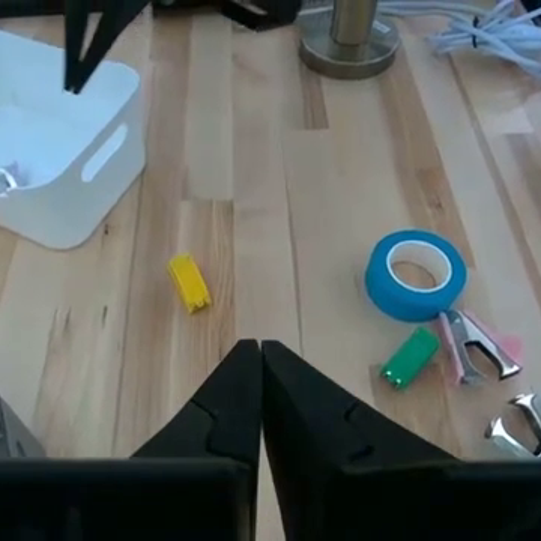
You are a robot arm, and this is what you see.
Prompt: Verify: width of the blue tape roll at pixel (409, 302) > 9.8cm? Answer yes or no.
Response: no

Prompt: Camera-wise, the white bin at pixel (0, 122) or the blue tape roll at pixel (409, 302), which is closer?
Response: blue tape roll

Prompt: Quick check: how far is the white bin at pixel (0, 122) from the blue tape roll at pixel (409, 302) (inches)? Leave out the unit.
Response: 15.8

